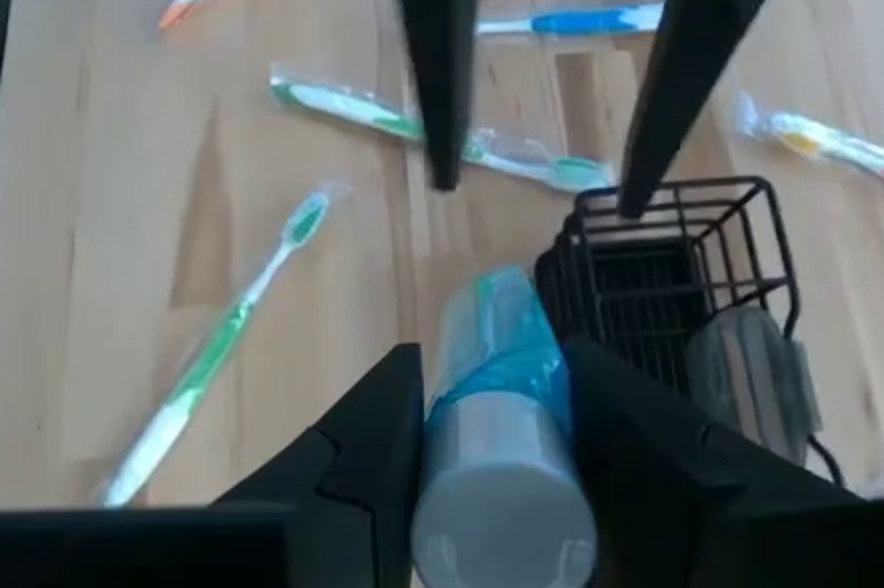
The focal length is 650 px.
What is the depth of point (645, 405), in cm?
8.0
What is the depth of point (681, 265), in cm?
32.6
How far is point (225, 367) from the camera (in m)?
0.319
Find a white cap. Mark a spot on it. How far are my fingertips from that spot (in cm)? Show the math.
Where the fingertips would meet: at (499, 363), depth ≈ 10.9 cm
White cap: at (507, 531), depth ≈ 7.2 cm
Forward = object depth - fingertip depth = 7.2 - 10.9 = -3.7 cm
Right of the fingertips ≈ -0.3 cm
Down from the fingertips ≈ 1.3 cm
Straight-line distance = sqrt(forward^2 + right^2 + down^2) = sqrt((-3.7)^2 + (-0.3)^2 + 1.3^2) = 3.9 cm
